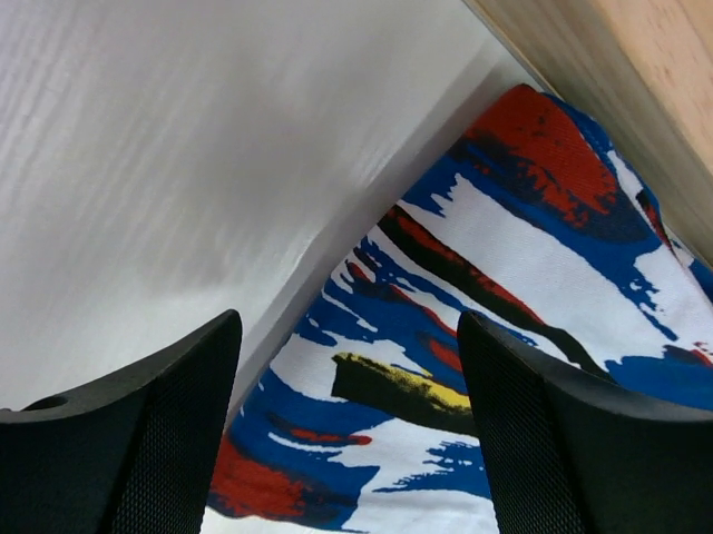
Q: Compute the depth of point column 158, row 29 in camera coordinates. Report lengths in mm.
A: 122 millimeters
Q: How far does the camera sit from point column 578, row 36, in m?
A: 0.118 meters
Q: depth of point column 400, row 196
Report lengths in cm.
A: 16.6 centimeters
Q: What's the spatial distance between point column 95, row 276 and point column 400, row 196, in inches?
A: 4.4 inches
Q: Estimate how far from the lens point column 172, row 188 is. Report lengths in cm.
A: 14.2 centimeters
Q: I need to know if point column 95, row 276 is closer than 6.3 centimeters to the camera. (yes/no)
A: no
